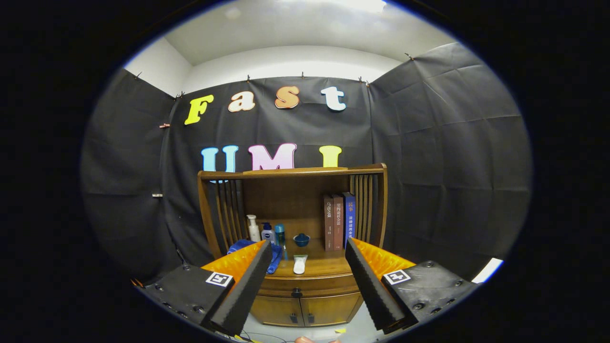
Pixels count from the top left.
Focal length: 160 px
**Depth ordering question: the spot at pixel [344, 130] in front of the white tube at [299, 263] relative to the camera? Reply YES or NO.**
NO

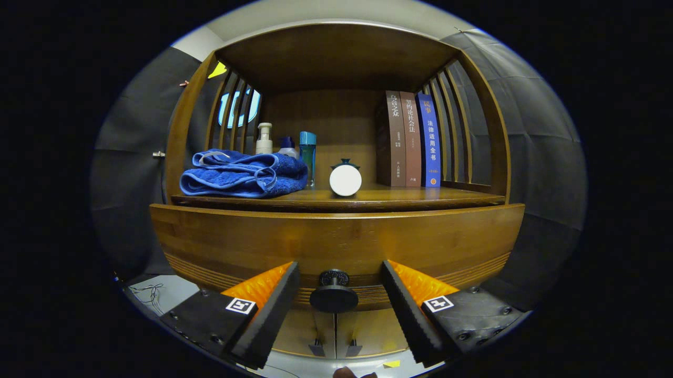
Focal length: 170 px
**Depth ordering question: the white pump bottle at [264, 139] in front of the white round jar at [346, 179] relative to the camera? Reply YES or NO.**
NO

